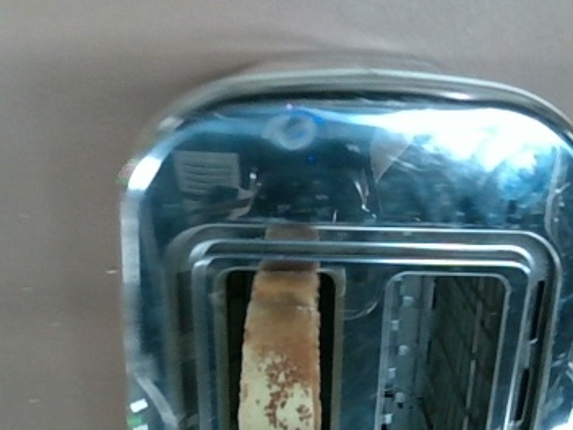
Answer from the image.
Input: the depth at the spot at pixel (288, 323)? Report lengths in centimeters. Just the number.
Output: 16.0
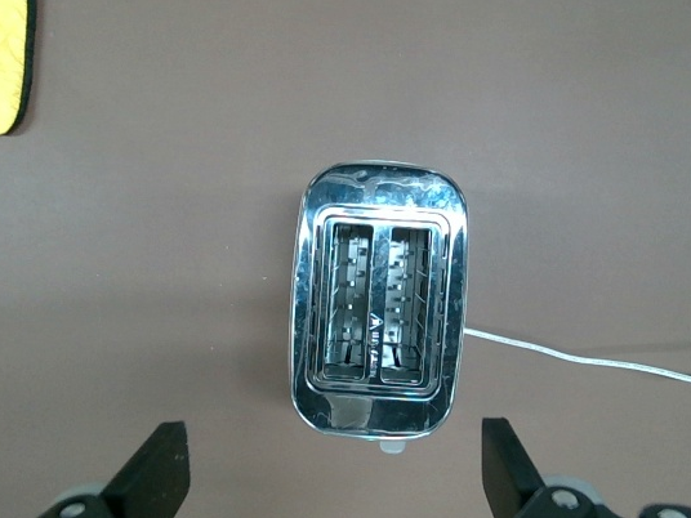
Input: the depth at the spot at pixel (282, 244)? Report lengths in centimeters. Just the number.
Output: 62.6
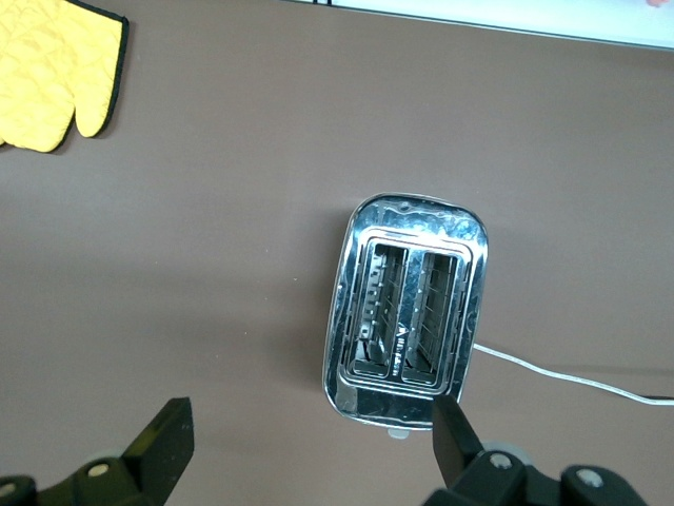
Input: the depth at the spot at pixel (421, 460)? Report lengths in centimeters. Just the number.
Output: 61.4
